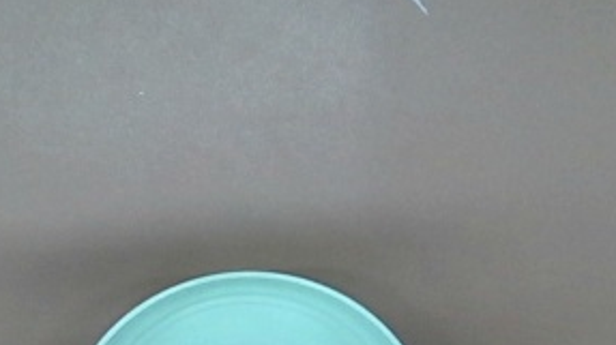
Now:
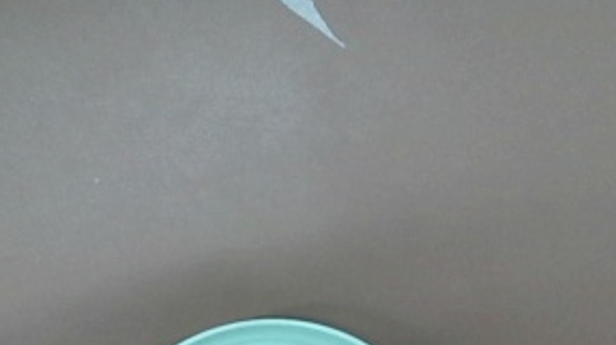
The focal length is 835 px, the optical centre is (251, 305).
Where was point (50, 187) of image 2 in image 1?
[91, 90]
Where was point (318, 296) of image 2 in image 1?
[341, 263]
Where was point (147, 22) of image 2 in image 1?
out of view
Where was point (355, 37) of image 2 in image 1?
[439, 5]
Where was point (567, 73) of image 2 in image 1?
out of view
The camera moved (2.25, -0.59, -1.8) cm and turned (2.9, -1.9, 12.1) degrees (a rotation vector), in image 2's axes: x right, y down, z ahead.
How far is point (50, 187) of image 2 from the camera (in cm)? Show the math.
In image 1: (91, 90)
Lens distortion: small
Corrected for the turn = (91, 90) rotated by (-2.9, 1.9, -12.1) degrees = (85, 170)
Disparity in x = 85 − 50 = 35 px
Pixels from centre = 85 − 251 = -166 px
Depth = (focal length × move right − pixels from centre × move ahead) ÷ disparity = (835 × 2.25 − (-166) × (-1.8)) ÷ 35 = (1878.75 − 298.8) ÷ 35 = 1579.95 ÷ 35 = 45.1 cm
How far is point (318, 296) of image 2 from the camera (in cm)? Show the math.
In image 1: (341, 263)
Lens distortion: small
Corrected for the turn = (341, 263) rotated by (-2.9, 1.9, -12.1) degrees = (362, 284)
Disparity in x = 362 − 318 = 44 px
Pixels from centre = 362 − 251 = 111 px
Depth = (focal length × move right − pixels from centre × move ahead) ÷ disparity = (835 × 2.25 − 111 × (-1.8)) ÷ 44 = (1878.75 − (-199.8)) ÷ 44 = 2078.55 ÷ 44 = 47.2 cm
